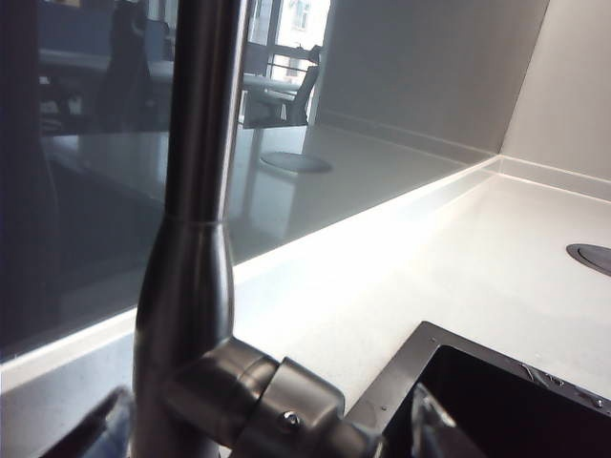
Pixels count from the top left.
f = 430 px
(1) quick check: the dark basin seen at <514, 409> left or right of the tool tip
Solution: right
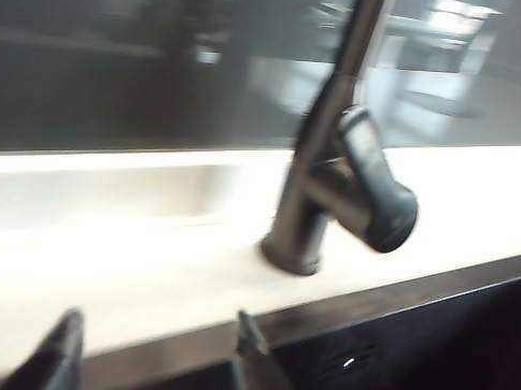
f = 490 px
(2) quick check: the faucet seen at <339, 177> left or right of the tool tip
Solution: right
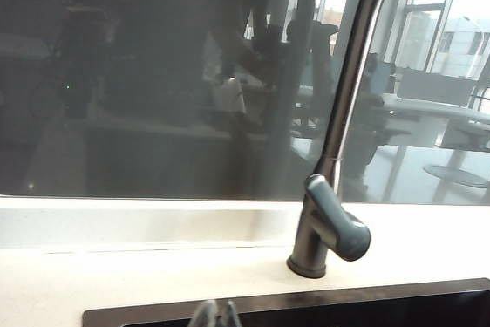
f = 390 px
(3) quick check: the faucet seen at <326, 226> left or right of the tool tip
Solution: right
